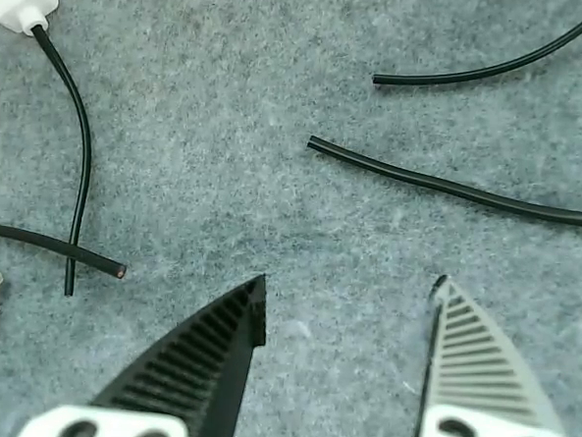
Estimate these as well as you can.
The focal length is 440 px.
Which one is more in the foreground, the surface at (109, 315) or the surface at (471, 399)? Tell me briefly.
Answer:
The surface at (471, 399) sits closer.
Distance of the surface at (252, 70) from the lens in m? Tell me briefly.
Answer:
Close to 0.184 m.
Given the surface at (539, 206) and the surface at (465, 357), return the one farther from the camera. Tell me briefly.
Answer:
That's the surface at (539, 206).
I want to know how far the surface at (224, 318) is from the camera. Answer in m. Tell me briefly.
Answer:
It's about 0.107 m away.
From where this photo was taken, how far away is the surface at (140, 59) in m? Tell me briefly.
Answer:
About 0.195 m.
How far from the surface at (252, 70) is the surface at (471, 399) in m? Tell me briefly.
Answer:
0.147 m
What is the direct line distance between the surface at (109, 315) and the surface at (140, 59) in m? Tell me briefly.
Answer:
My estimate is 0.112 m.
